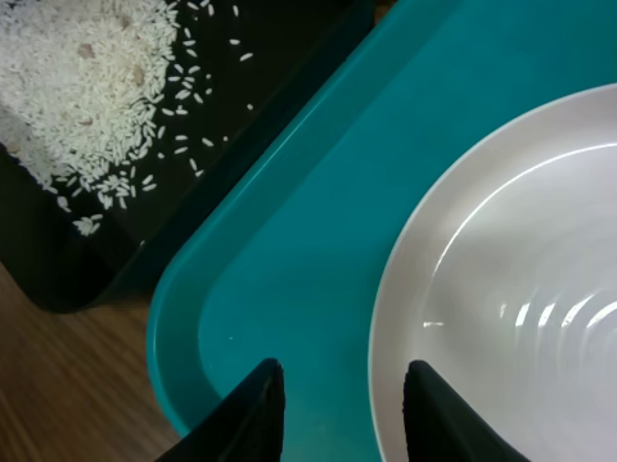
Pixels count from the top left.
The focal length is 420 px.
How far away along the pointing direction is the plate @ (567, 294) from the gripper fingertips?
2.1 inches

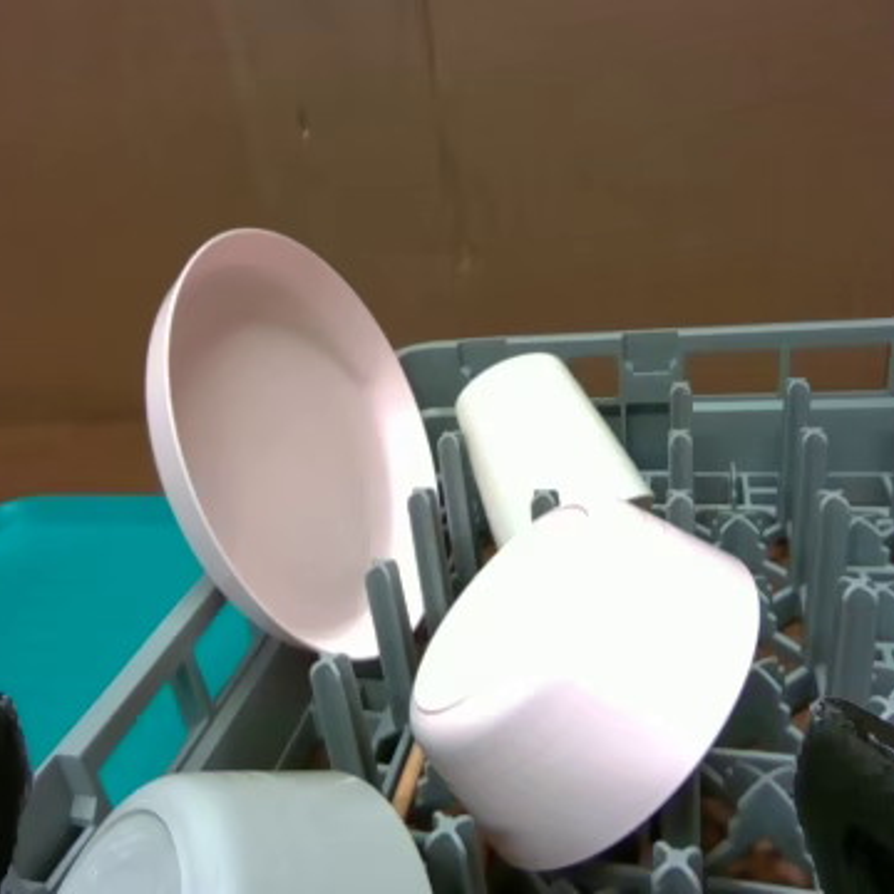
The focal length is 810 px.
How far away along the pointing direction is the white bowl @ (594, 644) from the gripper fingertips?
3.8 inches

